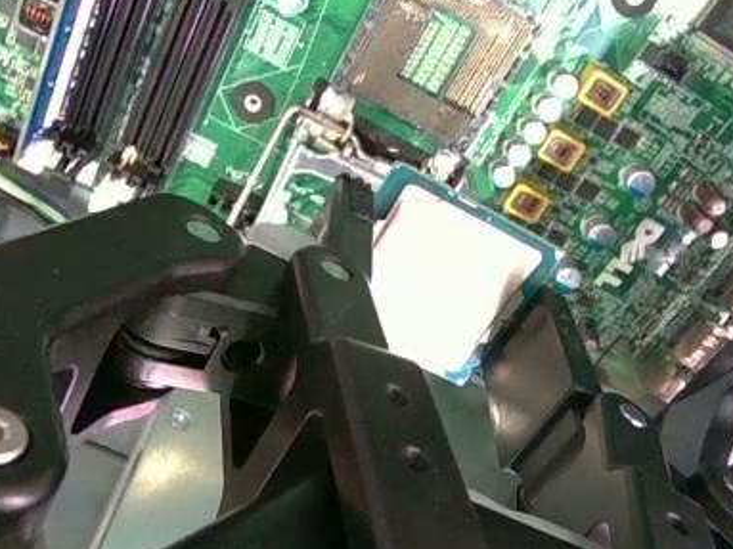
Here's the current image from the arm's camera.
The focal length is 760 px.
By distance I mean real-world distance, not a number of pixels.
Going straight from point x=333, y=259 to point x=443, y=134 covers 10.8 centimetres.
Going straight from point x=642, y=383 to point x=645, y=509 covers 17.3 centimetres.
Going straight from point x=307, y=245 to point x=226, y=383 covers 2.4 centimetres.
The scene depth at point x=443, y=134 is 21.6 centimetres.
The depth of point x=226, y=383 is 11.2 centimetres.
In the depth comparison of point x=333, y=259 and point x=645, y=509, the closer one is point x=645, y=509.
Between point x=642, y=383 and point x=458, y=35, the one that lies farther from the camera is point x=642, y=383.
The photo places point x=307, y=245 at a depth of 11.9 centimetres.
